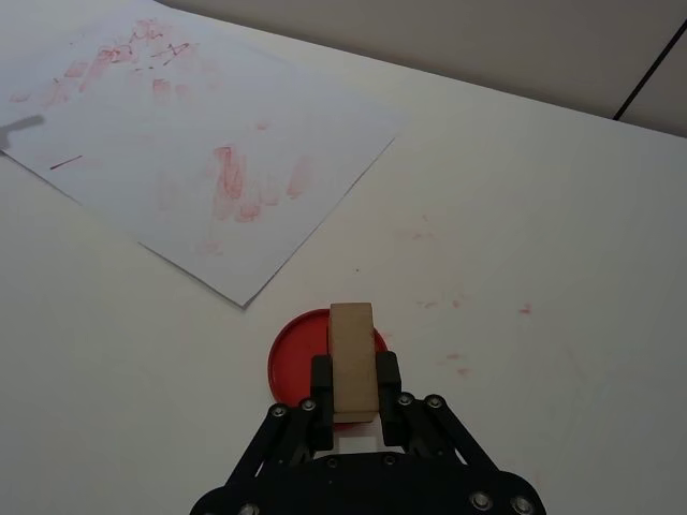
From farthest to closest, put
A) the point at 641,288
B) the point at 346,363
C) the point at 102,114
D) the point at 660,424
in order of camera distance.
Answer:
the point at 102,114, the point at 641,288, the point at 660,424, the point at 346,363

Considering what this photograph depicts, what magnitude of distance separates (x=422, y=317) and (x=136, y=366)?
0.527 ft

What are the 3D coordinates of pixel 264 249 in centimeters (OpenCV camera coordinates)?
(-5.1, -0.5, 26.4)

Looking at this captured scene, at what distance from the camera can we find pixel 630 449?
22.0cm

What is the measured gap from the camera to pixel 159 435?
20.7cm

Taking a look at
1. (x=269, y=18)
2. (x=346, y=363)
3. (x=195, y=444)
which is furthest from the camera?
(x=269, y=18)

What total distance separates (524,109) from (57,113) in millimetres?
358

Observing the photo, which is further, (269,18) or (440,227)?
(269,18)

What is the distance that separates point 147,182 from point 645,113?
0.44 m

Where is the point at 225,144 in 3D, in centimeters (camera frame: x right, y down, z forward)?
(-8.6, -8.2, 30.2)

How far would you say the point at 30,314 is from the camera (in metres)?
0.23

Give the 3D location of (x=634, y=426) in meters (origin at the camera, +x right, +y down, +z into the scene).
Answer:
(0.157, 0.092, 0.226)

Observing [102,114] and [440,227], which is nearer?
[440,227]

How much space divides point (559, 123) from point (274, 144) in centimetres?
22.8

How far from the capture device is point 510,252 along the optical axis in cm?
27.6

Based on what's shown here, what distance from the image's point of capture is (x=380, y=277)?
262 millimetres

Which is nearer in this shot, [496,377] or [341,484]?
[341,484]

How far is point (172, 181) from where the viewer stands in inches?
11.15

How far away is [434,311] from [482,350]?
0.04m

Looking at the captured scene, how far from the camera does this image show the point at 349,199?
0.942ft

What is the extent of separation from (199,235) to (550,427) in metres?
0.23

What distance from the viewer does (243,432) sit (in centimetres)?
21.1

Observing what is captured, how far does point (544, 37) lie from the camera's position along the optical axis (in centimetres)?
36.0
